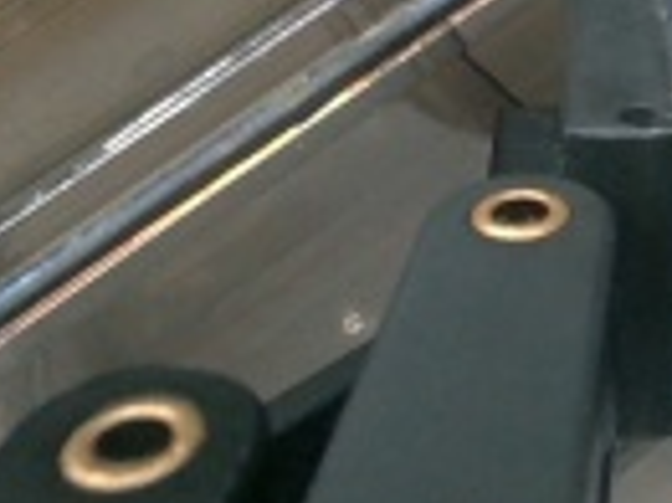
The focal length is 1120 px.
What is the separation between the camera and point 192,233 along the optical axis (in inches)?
3.88

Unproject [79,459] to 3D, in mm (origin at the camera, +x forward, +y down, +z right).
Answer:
(66, 11, -13)

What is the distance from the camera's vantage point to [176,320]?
103mm

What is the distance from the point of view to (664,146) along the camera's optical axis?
3.19 inches

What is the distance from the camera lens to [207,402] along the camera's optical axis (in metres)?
0.069

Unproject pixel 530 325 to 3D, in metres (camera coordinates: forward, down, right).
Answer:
(0.067, 0.005, 0.012)

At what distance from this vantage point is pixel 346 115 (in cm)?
9.8

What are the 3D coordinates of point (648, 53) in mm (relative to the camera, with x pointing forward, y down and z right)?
(91, -17, 26)

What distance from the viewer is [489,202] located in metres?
0.079

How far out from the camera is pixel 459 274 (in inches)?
2.84

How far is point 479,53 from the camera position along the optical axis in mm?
93

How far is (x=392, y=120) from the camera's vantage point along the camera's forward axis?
0.101m
